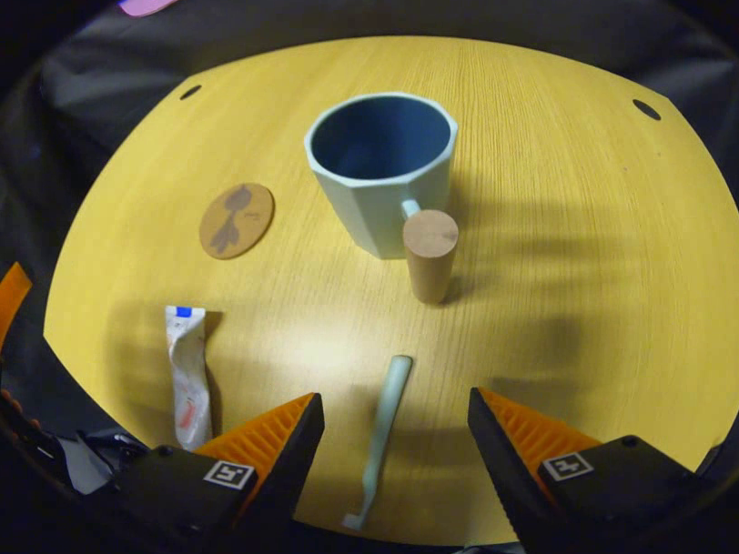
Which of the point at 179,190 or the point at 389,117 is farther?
the point at 179,190

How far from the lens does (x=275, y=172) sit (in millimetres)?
256

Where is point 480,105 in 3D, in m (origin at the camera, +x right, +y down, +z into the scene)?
(0.113, -0.208, 0.244)

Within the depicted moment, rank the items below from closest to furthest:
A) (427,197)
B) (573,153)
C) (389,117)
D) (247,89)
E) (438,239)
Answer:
(438,239) → (427,197) → (389,117) → (573,153) → (247,89)

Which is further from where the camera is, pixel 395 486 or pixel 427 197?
pixel 395 486

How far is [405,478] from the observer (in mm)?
152

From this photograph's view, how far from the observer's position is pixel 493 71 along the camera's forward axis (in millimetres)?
267

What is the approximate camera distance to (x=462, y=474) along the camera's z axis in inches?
5.74

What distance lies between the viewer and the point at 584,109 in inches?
8.66

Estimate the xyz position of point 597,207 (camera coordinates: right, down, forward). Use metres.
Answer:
(0.190, -0.067, 0.183)

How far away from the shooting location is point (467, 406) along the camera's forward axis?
0.532 ft

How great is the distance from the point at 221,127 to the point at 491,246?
1.223ft

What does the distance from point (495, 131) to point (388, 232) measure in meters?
0.18

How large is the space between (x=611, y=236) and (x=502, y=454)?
8.16 inches

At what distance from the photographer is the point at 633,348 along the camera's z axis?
143mm

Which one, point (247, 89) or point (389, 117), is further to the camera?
point (247, 89)

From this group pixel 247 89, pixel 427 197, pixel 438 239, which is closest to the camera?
pixel 438 239

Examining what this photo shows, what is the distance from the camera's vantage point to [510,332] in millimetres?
172

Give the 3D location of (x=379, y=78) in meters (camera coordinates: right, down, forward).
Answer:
(0.007, -0.286, 0.290)

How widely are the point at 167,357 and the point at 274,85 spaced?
42.4 cm

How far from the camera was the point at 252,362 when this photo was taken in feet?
0.66

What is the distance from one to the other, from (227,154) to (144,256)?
16.4cm

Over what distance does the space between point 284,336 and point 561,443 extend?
7.33 inches
